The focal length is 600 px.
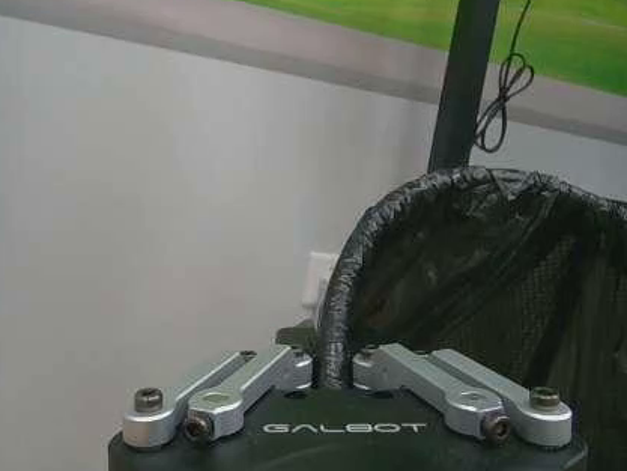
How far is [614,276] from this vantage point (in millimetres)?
279

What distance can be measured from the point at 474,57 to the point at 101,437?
741 mm

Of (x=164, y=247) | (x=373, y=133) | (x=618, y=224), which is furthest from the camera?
(x=373, y=133)

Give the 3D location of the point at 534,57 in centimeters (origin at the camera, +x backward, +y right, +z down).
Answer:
(-98.9, 37.1, -29.9)

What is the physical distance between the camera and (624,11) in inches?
40.82

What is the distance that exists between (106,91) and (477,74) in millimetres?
497

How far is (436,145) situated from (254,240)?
29.4 cm

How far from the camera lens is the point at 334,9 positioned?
853mm

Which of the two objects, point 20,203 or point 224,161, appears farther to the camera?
point 224,161

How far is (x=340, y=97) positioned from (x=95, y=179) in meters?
0.372

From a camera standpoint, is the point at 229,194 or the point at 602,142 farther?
the point at 602,142

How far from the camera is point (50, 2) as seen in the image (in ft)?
2.365

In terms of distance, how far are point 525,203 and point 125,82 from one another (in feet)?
2.096

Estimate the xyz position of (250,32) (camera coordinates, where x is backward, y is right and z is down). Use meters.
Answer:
(-0.816, -0.089, -0.285)

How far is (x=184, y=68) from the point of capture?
79.4 cm

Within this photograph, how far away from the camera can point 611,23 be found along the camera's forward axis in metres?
1.031

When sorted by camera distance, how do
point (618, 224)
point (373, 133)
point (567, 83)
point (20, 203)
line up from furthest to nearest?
point (567, 83)
point (373, 133)
point (20, 203)
point (618, 224)

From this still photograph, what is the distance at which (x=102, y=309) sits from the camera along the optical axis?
32.25 inches

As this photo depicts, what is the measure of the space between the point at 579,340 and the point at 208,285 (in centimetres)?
64.4

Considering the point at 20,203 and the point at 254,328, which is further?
the point at 254,328

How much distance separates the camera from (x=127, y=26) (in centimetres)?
75.8

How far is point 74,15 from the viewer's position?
734mm

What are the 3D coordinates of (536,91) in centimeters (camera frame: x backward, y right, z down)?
(-100.2, 37.7, -24.5)
